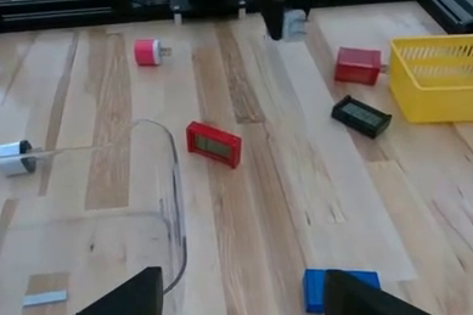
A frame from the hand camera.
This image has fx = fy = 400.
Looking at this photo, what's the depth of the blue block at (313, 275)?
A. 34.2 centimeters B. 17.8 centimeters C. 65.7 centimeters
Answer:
A.
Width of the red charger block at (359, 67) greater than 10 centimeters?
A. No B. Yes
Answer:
A.
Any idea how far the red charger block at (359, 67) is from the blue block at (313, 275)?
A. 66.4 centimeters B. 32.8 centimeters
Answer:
B.
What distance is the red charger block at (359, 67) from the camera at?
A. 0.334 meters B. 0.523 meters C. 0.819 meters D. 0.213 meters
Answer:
B.
